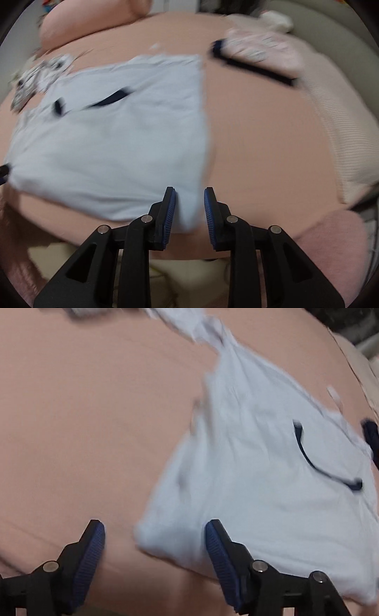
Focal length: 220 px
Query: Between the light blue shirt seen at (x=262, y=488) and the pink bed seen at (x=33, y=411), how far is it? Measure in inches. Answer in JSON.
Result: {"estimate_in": 8}
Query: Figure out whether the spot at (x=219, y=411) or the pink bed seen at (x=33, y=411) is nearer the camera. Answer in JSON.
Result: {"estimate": "pink bed seen at (x=33, y=411)"}
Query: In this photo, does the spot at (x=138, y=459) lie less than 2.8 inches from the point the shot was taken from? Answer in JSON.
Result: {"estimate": false}
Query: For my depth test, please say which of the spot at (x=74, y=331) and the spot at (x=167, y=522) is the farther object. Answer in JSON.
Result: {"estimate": "spot at (x=74, y=331)"}
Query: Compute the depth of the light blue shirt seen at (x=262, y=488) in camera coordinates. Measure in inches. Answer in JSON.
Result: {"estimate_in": 8}
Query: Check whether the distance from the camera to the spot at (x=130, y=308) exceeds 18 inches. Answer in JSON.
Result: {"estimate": false}
